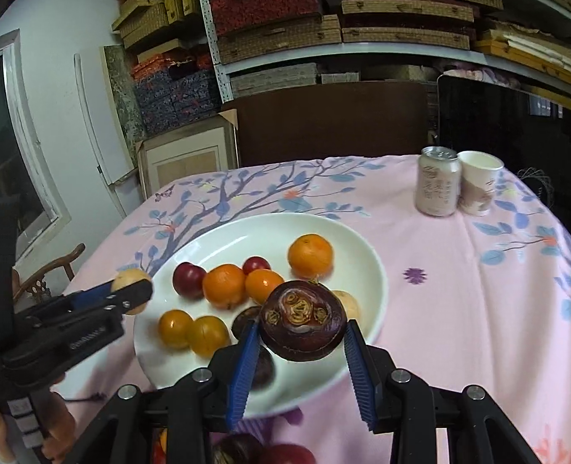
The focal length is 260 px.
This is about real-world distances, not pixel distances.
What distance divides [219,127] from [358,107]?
614 millimetres

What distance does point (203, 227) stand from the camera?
0.413 metres

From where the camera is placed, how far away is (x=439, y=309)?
0.210 meters

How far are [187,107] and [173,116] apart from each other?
0.113m

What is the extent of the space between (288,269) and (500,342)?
23.8 centimetres

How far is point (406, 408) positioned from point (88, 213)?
1.482m

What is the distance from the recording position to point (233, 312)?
0.827ft

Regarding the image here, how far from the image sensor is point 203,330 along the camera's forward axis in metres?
0.200

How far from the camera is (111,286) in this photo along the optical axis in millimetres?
196

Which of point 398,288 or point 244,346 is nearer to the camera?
point 244,346

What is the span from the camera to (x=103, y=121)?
3.510ft

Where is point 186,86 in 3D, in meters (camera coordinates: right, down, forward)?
(-0.531, -0.788, 1.155)

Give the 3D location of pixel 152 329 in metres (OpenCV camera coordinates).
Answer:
(-0.141, 0.097, 0.231)

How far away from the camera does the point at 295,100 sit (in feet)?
3.295

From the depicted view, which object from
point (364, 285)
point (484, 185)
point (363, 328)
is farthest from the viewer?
point (484, 185)

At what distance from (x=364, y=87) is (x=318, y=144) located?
319mm

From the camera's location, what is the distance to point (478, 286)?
0.713 feet

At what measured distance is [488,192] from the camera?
0.935ft

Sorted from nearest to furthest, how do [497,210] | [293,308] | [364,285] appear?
[293,308]
[364,285]
[497,210]

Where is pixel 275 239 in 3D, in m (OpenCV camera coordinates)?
(-0.013, 0.010, 0.330)

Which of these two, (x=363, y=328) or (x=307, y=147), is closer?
(x=363, y=328)

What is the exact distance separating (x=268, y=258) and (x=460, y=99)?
0.939 meters

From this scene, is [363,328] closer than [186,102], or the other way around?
[363,328]
